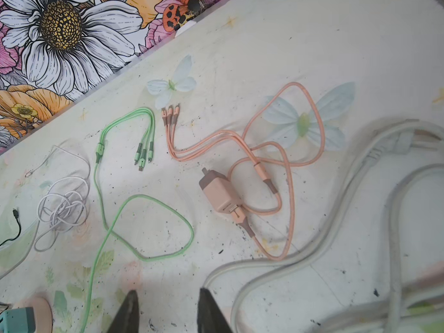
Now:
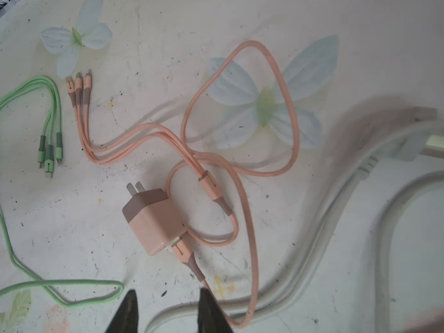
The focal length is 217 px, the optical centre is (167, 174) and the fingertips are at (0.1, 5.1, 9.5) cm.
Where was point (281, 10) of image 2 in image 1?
[314, 67]
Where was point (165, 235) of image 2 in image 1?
[229, 196]
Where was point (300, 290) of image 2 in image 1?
[328, 244]
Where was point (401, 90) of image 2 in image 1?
[401, 113]
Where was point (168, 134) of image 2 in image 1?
[234, 135]
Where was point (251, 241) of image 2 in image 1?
[292, 212]
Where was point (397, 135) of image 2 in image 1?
[390, 131]
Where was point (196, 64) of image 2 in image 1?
[254, 99]
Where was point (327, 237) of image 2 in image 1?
[347, 204]
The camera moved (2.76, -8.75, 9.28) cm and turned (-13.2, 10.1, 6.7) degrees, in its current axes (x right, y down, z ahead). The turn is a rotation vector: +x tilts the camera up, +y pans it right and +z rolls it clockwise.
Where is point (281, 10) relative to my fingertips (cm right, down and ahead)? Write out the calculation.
Match in image 1: (314, 67)
Lens distortion: small
Without the rotation = (314, 67) rotated by (13.2, -10.1, -6.7) degrees = (265, -5)
Disparity in x = 265 − 281 = -16 px
Pixels from centre = 265 − 167 = 98 px
Depth = (focal length × move right − pixels from centre × move ahead) ÷ disparity = (217 × 2.76 − 98 × 9.28) ÷ (-16) = (598.92 − 909.44) ÷ (-16) = -310.52 ÷ (-16) = 19.4 cm
Right of the camera ≈ 10.2 cm
Down from the camera ≈ -13.7 cm
From the fingertips = (right, down, depth) − fingertips = (10.2, -13.7, 19.4) − (0.1, 5.1, 9.5) = (10.1, -18.8, 9.9) cm
Between the fingers? no
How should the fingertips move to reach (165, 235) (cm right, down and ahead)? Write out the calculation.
Match in image 1: (229, 196)
Lens distortion: small
Without the rotation = (229, 196) rotated by (13.2, -10.1, -6.7) degrees = (189, 141)
Disparity in y = 141 − 235 = -94 px
Pixels from centre = 141 − 174 = -33 px
Depth = (focal length × move down − pixels from centre × move ahead) ÷ disparity = (217 × (-8.75) − (-33) × 9.28) ÷ (-94) = (-1898.75 − (-306.24)) ÷ (-94) = -1592.51 ÷ (-94) = 16.9 cm
Right of the camera ≈ -0.2 cm
Down from the camera ≈ 4.4 cm
From the fingertips = (right, down, depth) − fingertips = (-0.2, 4.4, 16.9) − (0.1, 5.1, 9.5) = (-0.3, -0.7, 7.4) cm
Between the fingers? no
